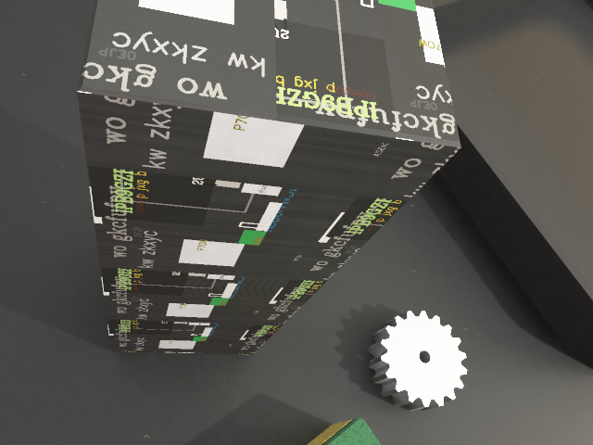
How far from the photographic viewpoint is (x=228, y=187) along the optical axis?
11.5cm

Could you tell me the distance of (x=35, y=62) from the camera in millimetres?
314

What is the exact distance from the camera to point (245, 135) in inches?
3.83

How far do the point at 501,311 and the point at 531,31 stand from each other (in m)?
0.272

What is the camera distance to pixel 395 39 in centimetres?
11.0

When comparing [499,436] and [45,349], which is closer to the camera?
[45,349]

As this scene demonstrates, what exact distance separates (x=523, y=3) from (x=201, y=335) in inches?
16.58

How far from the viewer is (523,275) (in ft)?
1.114

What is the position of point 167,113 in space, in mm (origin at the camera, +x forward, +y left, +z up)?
(91, 22, 19)

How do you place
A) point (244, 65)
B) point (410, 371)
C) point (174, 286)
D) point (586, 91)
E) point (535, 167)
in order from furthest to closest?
point (586, 91) > point (535, 167) > point (410, 371) > point (174, 286) > point (244, 65)

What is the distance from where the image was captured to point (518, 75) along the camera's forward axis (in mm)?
433

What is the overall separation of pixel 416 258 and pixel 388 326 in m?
0.063

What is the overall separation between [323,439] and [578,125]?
336 millimetres

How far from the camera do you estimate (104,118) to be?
0.091m

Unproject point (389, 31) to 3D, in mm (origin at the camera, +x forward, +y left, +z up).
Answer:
(111, -20, 41)

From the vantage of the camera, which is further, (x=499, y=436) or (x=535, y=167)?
(x=535, y=167)

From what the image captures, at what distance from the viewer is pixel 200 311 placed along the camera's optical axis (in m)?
0.200
